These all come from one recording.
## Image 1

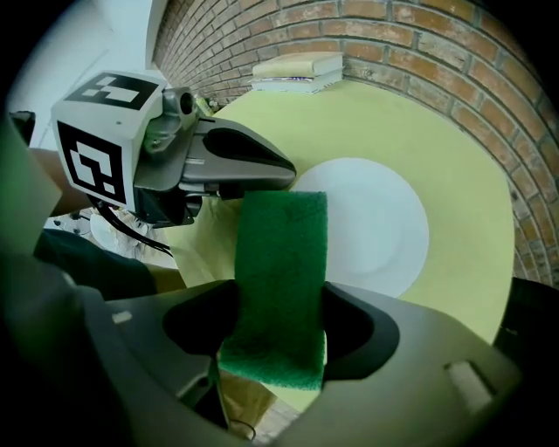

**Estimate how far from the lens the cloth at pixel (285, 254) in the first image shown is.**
9.7 cm.

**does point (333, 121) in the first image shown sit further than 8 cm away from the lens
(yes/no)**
Yes.

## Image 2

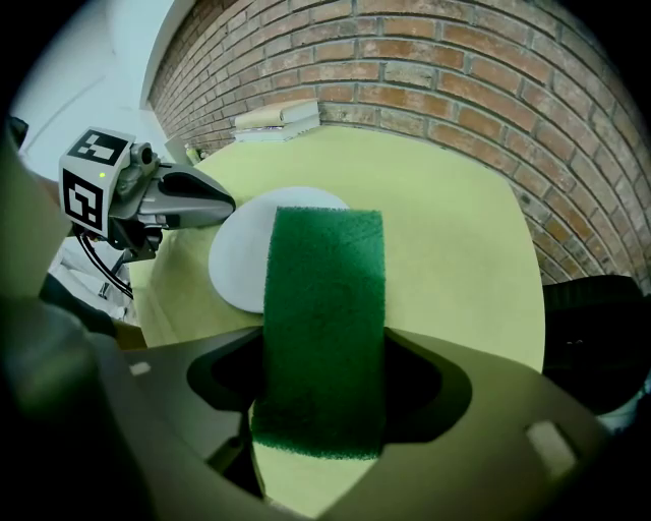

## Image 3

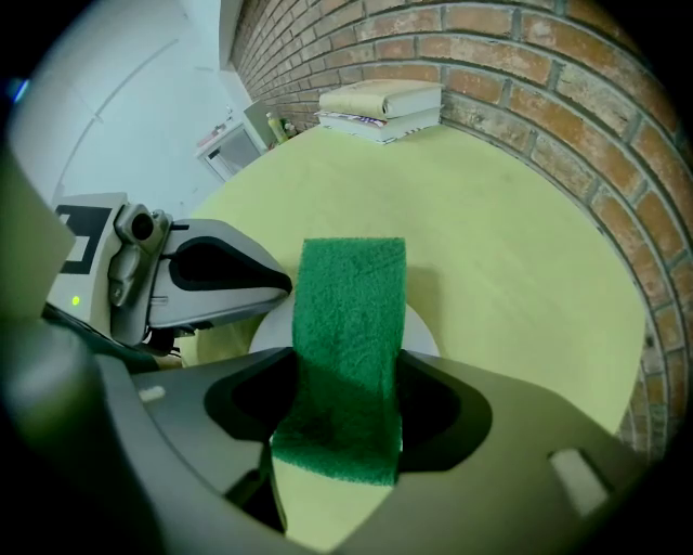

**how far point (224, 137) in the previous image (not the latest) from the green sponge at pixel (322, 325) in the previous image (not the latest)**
110.1 cm.

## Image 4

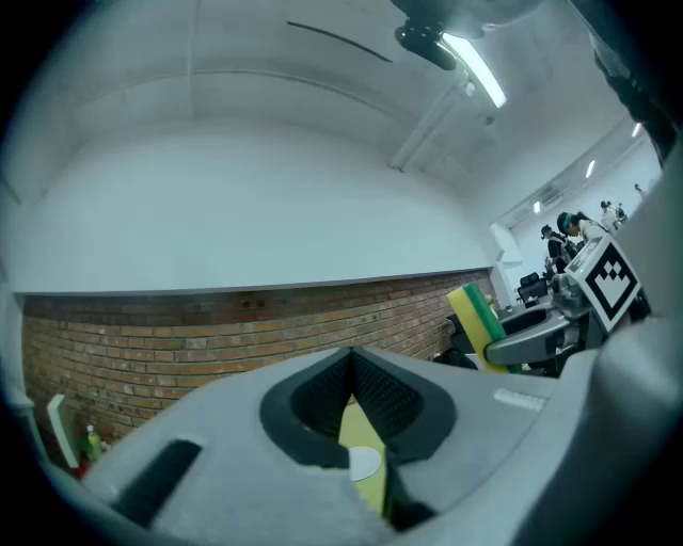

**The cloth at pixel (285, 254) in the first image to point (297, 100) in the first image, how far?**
33.3 cm.

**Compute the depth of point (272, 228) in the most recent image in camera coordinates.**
77.1 cm.

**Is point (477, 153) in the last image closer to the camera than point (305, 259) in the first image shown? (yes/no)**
No.

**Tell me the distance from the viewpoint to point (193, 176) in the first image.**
7.7 cm.

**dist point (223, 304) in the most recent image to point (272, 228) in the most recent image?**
45.1 cm.

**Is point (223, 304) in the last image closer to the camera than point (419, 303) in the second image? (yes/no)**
No.

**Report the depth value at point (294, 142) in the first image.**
18.7 cm.

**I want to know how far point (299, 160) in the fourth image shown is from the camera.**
104.9 cm.

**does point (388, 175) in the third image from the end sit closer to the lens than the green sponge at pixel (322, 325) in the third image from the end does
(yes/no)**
No.

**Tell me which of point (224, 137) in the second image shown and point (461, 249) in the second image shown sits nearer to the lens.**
Point (461, 249) in the second image shown.

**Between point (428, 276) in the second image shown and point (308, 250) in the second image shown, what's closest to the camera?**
Point (308, 250) in the second image shown.

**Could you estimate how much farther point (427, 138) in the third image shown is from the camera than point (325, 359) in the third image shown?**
13.9 cm.

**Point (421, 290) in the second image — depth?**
11.6 cm.

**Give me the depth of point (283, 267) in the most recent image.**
72.3 cm.

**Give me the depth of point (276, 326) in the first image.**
8.2 cm.

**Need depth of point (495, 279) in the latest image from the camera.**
202.3 cm.

